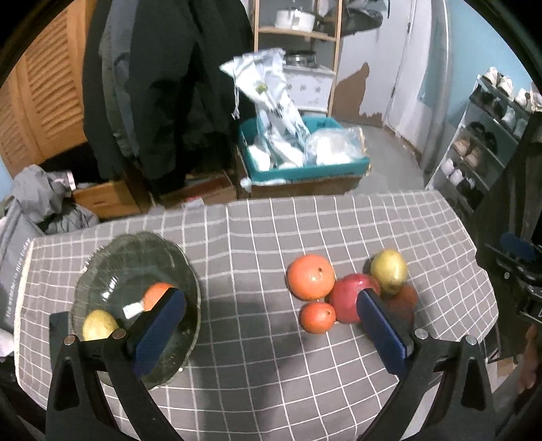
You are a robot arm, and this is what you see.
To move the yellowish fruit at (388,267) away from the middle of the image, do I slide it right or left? right
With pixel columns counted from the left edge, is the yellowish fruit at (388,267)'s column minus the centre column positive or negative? positive
